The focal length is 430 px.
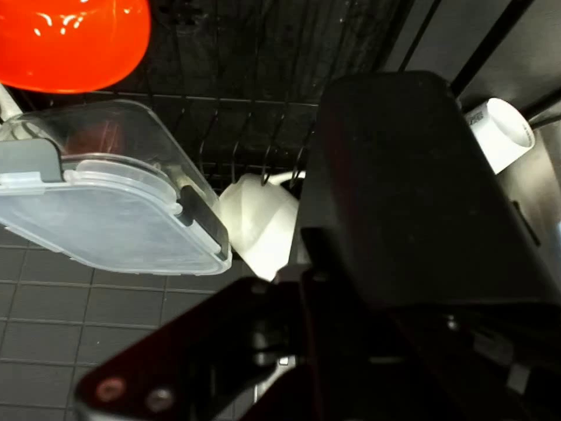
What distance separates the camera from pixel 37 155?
226 mm

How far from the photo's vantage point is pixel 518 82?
390 millimetres

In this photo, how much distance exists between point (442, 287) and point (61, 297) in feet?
1.751

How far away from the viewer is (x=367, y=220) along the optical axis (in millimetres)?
125

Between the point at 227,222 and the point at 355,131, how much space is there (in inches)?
11.21

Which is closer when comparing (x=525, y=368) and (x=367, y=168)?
(x=525, y=368)

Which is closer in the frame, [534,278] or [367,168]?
[534,278]

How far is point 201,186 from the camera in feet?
1.066

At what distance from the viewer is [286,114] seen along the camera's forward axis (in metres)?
0.366

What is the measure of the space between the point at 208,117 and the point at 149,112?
0.091 metres

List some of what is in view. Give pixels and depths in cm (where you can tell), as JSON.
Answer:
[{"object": "red bowl", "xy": [65, 47], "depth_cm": 24.5}, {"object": "clear lidded container", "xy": [106, 217]}, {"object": "white faceted vessel", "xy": [258, 222], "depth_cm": 41.0}]

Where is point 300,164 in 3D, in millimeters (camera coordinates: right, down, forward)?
(19, -45, 419)

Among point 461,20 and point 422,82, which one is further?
point 461,20

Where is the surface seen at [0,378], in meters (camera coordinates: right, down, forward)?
(-0.334, 0.201, 0.488)

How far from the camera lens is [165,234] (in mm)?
299

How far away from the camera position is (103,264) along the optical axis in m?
0.388

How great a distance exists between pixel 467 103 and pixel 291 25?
0.677ft

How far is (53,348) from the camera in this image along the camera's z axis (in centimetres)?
50.4
